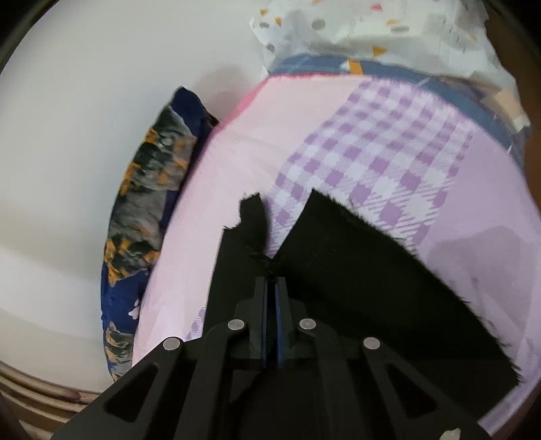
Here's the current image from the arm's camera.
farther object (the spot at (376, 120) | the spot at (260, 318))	The spot at (376, 120).
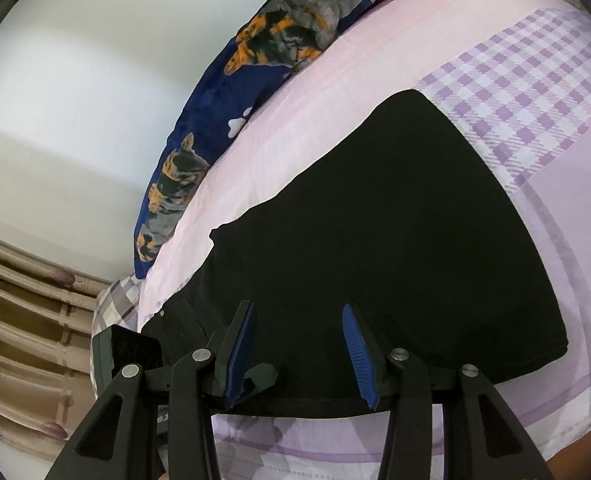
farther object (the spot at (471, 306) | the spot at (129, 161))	The spot at (129, 161).
